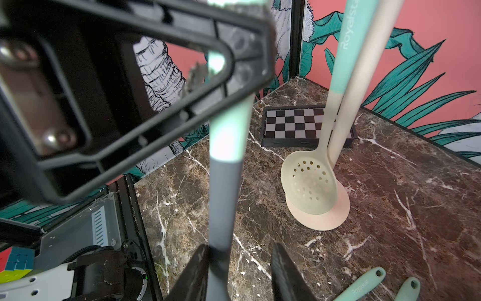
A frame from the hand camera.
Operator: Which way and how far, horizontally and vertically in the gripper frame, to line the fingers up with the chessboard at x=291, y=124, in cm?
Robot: 15 centimetres to the right / 6 centimetres down
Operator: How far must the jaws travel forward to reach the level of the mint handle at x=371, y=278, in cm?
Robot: 11 centimetres
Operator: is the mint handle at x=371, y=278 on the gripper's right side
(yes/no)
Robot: yes
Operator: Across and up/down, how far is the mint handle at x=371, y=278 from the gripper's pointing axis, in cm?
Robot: 23 centimetres to the right / 23 centimetres down
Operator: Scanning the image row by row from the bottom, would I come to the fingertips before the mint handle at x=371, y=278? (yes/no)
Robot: no
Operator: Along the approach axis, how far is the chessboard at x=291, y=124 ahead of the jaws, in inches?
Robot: 16 inches
